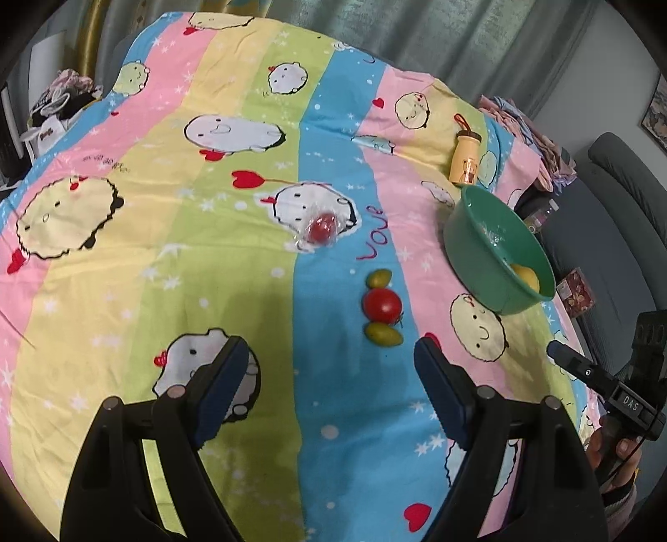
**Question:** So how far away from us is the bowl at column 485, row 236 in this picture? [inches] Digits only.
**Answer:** 9.8

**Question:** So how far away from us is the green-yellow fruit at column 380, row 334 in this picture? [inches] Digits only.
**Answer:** 7.9

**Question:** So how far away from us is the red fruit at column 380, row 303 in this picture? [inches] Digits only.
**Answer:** 8.3

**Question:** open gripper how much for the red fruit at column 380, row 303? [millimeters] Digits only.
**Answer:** 34

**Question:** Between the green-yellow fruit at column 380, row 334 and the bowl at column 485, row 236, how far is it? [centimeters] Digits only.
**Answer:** 16.6

